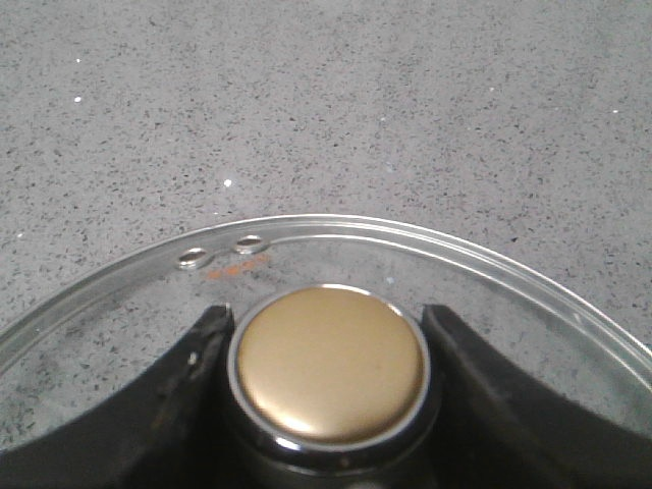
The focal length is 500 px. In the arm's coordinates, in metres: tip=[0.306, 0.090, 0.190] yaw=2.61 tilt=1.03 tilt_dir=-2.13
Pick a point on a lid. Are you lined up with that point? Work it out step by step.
Lid: at (87, 340)
Where the gripper would land if lowered vertically: (324, 366)
Offset right in the picture ≈ -0.088 m
Offset up in the picture ≈ 0.042 m
Picture right, in the arm's axes = (cos(yaw), sin(yaw)) = (cos(2.61), sin(2.61)) = (-0.862, 0.507)
Picture up, in the arm's axes = (-sin(yaw), cos(yaw)) = (-0.507, -0.862)
Move = offset right × picture right + offset up × picture up = -0.088 × (-0.862, 0.507) + 0.042 × (-0.507, -0.862) = (0.055, -0.081) m
New position = tip + move = (0.306, 0.090) + (0.055, -0.081) = (0.361, 0.009) m
Distance to move = √(0.055² + (-0.081)²) = 0.098 m
Lined up (within 0.02 m)? 0.098 ≥ 0.02, so no
